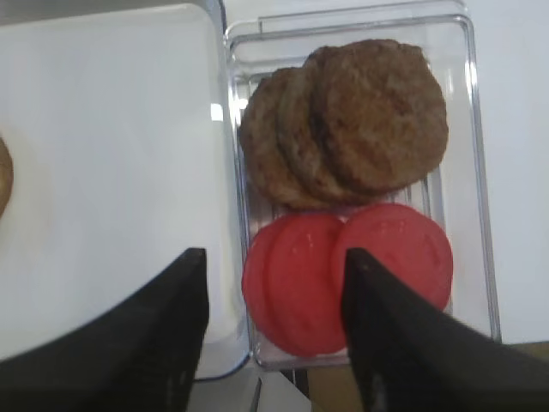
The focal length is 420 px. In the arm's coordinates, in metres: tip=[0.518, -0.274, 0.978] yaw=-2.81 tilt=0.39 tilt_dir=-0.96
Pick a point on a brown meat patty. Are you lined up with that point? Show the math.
Brown meat patty: pixel (271, 176)
Where the gripper would land: (296, 238)
Gap right in the image ≈ -0.013 m
Gap up in the image ≈ 0.034 m
Image right, in the arm's axes = (cos(yaw), sin(yaw)) = (cos(-2.81), sin(-2.81)) = (-0.946, -0.326)
Image up, in the arm's axes = (-sin(yaw), cos(yaw)) = (0.326, -0.946)
Move = gap right × image right + gap up × image up = -0.013 × (-0.946, -0.326) + 0.034 × (0.326, -0.946) = (0.023, -0.028) m
New position = tip + move = (0.518, -0.274) + (0.023, -0.028) = (0.541, -0.302) m
Distance to move = √(0.023² + (-0.028)²) = 0.036 m
Lined up (within 0.02 m)? 0.036 ≥ 0.02, so no
